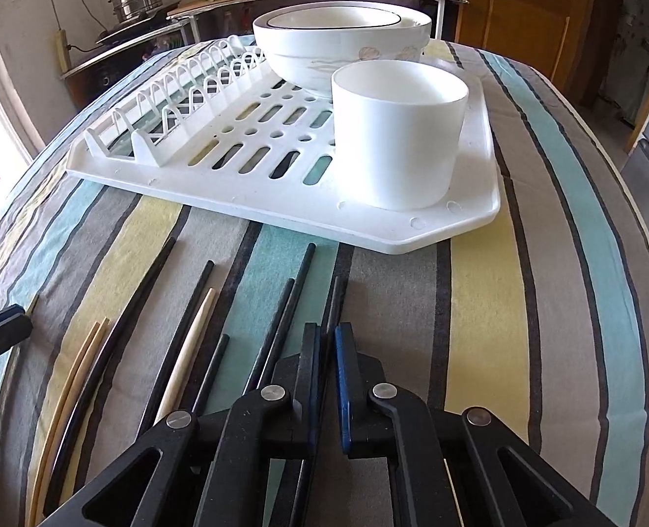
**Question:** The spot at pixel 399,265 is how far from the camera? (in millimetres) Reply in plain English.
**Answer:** From the lens, the spot at pixel 399,265 is about 148 millimetres away.

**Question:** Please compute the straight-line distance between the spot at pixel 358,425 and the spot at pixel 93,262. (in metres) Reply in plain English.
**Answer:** Between the spot at pixel 358,425 and the spot at pixel 93,262, the distance is 0.191 metres.

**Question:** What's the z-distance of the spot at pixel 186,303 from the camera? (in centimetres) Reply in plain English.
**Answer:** The spot at pixel 186,303 is at a depth of 14.2 centimetres.

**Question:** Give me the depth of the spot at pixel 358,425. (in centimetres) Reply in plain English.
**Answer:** The distance from the camera to the spot at pixel 358,425 is 7.0 centimetres.

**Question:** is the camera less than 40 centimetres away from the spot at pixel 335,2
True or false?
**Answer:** true

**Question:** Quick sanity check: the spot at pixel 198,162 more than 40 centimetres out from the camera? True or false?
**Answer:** false

